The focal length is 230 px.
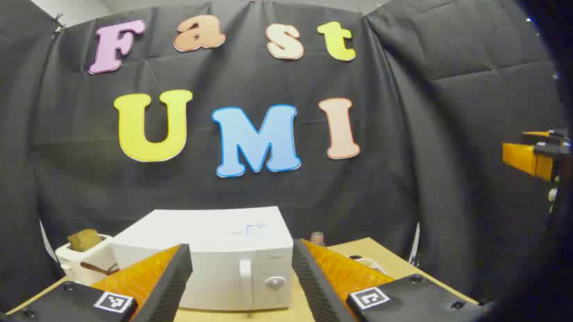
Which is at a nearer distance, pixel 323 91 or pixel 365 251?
pixel 365 251

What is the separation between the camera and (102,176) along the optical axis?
67.6cm

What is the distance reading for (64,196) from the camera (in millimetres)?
584

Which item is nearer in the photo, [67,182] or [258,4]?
[67,182]

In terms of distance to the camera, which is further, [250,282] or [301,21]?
[301,21]

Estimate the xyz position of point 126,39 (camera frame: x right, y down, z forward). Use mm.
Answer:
(-792, -719, 751)

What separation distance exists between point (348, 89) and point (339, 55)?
0.237 metres

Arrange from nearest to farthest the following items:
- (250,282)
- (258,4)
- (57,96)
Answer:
(250,282), (57,96), (258,4)

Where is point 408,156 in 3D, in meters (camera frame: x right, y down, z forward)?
(0.674, -0.014, 1.082)

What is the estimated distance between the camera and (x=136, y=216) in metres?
0.728

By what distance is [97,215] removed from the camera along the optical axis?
65.6 centimetres

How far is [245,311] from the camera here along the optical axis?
471mm

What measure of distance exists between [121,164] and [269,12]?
1.179 meters

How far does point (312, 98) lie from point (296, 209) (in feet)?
1.918

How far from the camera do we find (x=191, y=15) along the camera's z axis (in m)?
0.872

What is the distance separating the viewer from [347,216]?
3.384ft

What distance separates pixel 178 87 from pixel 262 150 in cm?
49.3

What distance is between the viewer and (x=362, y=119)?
1098 millimetres

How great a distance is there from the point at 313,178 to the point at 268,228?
19.50 inches

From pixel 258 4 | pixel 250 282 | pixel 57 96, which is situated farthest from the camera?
pixel 258 4

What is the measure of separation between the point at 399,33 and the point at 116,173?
1.687 meters

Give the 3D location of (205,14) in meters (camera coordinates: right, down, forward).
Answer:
(-0.394, -0.907, 0.894)

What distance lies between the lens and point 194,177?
2.745 ft
